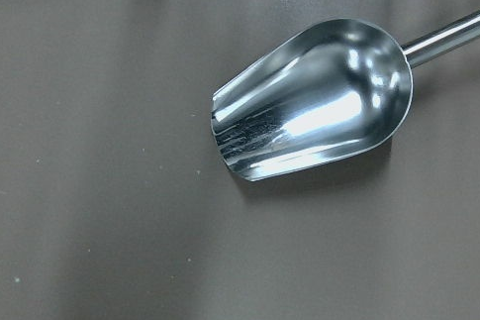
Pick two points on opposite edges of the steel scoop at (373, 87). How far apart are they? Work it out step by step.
Real span ≈ 9.0 cm
Edges: (352, 19), (389, 139)
Apparent span = √((389 − 352)² + (139 − 19)²) = 126 px
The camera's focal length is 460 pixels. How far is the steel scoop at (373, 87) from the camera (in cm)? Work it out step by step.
Distance from the camera = focal length × real span / apparent span = 460 × 9.0 / 126 = 32.9 cm
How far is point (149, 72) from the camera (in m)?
0.351
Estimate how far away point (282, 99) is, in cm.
33.5
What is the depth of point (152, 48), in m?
0.354
